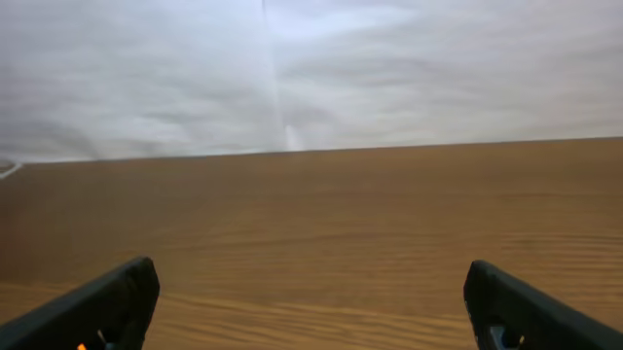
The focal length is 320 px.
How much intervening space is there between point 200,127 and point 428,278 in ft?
1.87

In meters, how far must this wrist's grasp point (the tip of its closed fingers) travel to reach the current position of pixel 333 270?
0.30

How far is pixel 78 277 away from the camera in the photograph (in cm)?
44.5

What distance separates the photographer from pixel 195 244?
18.61 inches

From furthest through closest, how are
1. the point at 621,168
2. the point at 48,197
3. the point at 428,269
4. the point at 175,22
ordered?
1. the point at 48,197
2. the point at 175,22
3. the point at 621,168
4. the point at 428,269

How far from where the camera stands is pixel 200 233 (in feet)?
1.62

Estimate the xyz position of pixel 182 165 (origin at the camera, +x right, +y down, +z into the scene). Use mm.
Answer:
(-289, -29, 721)

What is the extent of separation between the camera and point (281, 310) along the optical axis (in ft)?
1.14

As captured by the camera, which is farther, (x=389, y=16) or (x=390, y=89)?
(x=390, y=89)

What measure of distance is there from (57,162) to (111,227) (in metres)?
0.49

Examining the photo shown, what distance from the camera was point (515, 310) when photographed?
75 mm

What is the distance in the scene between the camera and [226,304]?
367 mm

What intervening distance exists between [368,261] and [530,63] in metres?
0.43

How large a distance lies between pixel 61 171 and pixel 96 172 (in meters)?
0.12

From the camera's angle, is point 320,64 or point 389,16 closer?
point 389,16

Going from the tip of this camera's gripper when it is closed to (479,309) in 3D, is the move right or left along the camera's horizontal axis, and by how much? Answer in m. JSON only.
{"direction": "right", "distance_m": 0.048}

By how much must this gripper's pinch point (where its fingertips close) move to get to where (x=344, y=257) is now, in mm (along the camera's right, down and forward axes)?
(43, 69, 305)

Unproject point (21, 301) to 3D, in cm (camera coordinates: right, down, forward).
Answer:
(-38.3, 16.4, 42.1)

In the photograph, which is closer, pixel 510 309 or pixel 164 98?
pixel 510 309

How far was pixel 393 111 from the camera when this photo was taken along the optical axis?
1.988 feet

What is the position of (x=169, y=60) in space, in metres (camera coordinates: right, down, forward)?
(-0.287, -0.241, 0.648)

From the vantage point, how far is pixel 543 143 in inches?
22.35

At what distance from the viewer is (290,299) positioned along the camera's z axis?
1.180 feet

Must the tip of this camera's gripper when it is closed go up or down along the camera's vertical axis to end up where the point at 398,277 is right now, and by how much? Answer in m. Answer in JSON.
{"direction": "down", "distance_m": 0.083}

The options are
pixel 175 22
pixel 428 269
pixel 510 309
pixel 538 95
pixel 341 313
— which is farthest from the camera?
pixel 175 22

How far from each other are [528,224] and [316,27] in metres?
0.45

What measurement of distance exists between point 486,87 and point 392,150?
193mm
